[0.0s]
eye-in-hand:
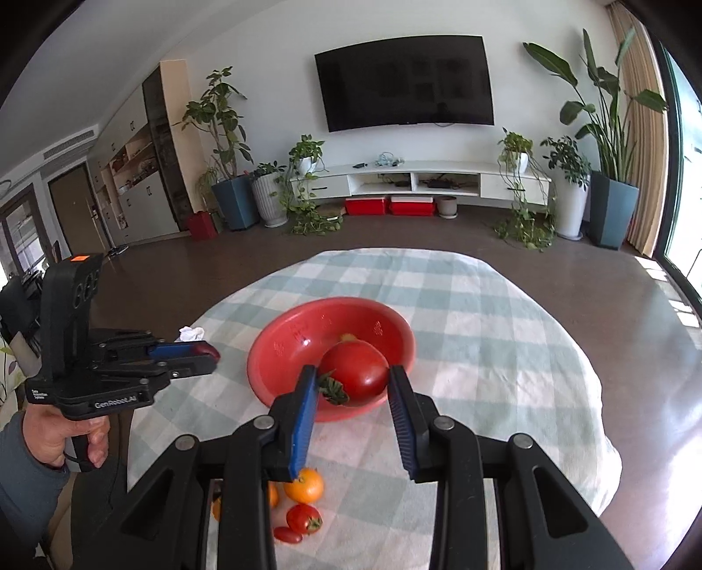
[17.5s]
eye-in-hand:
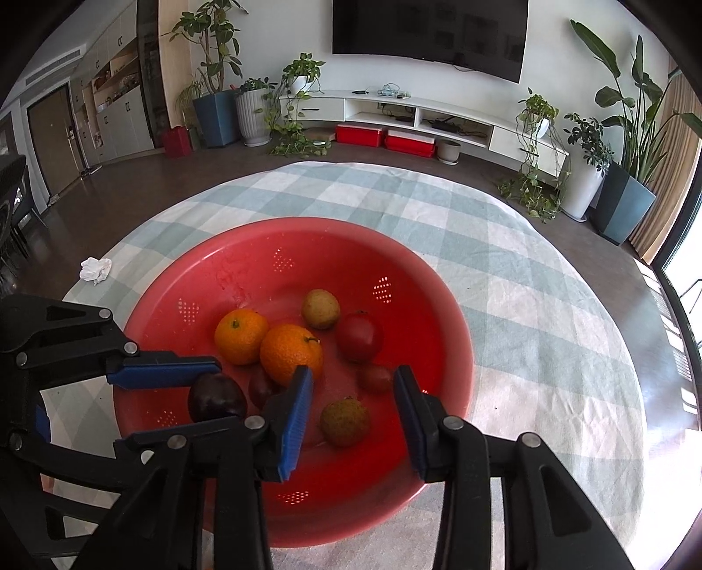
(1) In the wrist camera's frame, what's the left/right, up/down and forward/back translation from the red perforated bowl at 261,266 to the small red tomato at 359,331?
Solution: Right 2.8 in / down 1.8 in / back 1.0 in
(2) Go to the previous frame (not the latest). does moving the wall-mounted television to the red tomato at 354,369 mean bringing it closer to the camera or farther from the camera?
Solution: Closer
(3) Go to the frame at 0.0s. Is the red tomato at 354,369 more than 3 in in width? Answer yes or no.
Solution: No
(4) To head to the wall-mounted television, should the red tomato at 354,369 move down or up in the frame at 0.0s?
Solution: Up
